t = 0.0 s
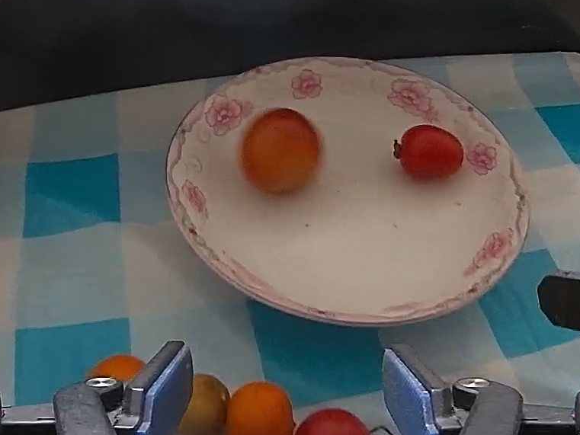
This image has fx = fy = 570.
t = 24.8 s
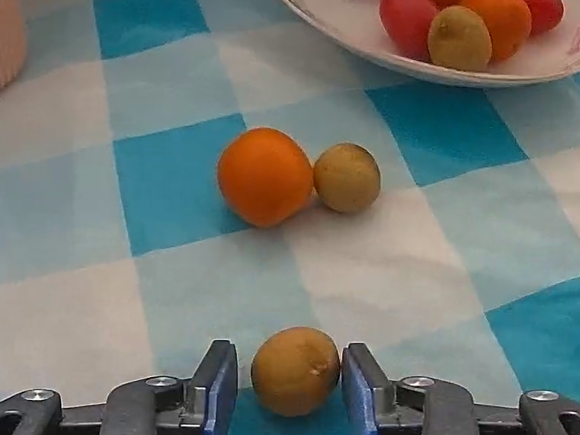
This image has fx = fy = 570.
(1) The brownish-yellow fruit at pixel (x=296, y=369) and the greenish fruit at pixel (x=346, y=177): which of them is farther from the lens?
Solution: It's the greenish fruit.
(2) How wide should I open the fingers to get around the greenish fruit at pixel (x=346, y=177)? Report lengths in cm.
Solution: Around 2.3 cm, I'd say.
